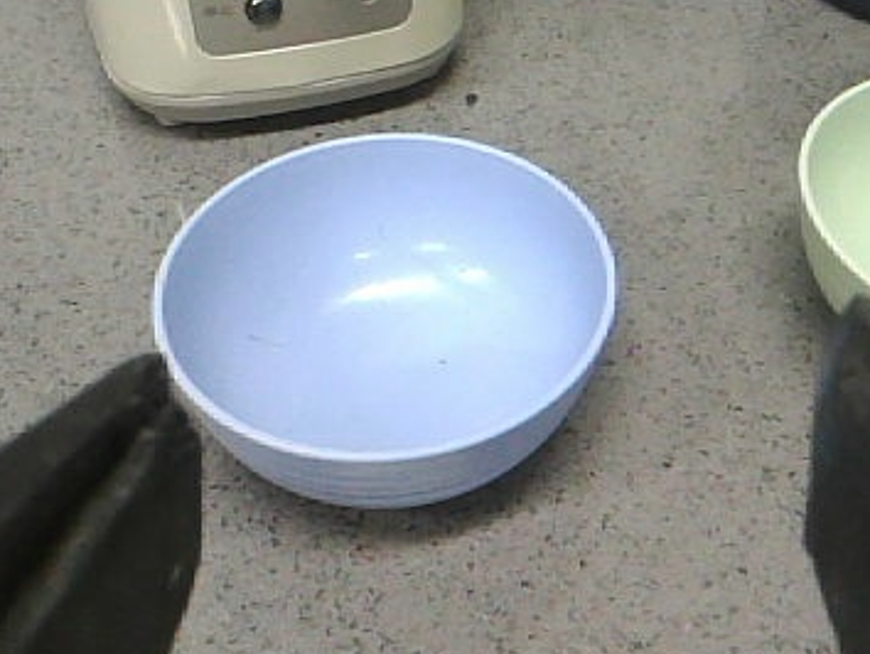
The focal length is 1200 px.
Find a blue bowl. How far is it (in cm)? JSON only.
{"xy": [384, 313], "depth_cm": 40.3}
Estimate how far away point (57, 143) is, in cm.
48.5
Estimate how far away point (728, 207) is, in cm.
46.5
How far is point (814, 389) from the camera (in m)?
0.395
